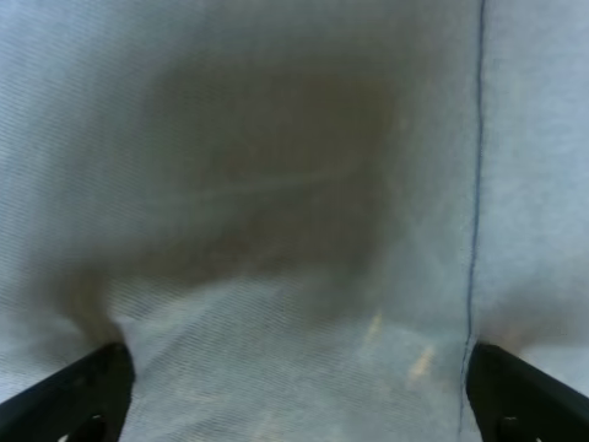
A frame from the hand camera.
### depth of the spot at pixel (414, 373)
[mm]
105 mm

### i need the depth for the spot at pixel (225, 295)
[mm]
93 mm

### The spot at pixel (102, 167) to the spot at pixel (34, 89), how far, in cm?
2 cm

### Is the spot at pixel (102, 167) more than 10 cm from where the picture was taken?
no

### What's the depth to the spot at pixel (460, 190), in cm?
9 cm

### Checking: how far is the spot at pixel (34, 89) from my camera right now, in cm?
8 cm

